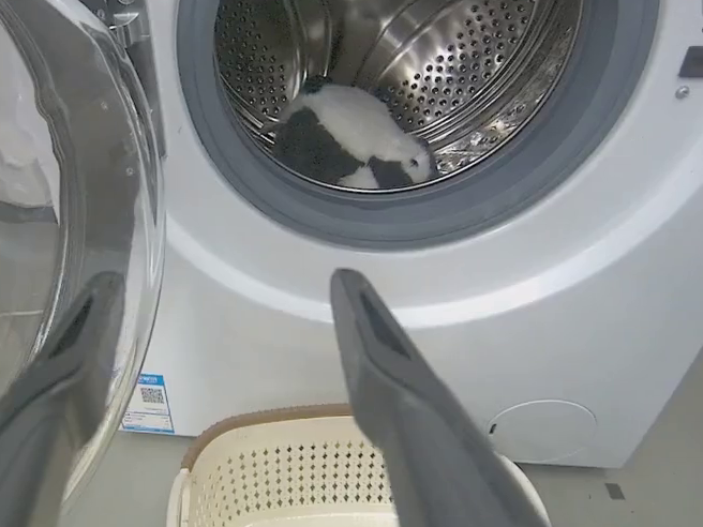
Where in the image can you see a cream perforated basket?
(215, 512)

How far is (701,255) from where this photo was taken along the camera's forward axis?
0.49 meters

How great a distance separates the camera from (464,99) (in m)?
0.74

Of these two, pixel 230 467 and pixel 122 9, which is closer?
pixel 122 9

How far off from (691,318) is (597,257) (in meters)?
0.11

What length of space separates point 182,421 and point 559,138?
496 mm

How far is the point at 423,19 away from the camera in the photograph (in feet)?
2.44

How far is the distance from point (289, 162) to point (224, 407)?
31.0 cm

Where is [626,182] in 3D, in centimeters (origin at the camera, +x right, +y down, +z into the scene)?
(21.6, -6.5, 47.0)

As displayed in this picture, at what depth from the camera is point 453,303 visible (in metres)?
0.53

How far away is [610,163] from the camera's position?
0.46 meters

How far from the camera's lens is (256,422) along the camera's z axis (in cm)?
52.8

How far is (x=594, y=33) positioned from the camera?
0.42 metres

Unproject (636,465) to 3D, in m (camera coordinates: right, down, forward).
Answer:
(0.342, 0.248, 0.721)

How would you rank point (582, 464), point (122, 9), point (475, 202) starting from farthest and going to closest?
point (582, 464), point (475, 202), point (122, 9)

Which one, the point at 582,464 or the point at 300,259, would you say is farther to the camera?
the point at 582,464

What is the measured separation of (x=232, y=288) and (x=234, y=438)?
0.15 meters

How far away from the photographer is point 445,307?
533 millimetres

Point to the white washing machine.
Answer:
(409,311)
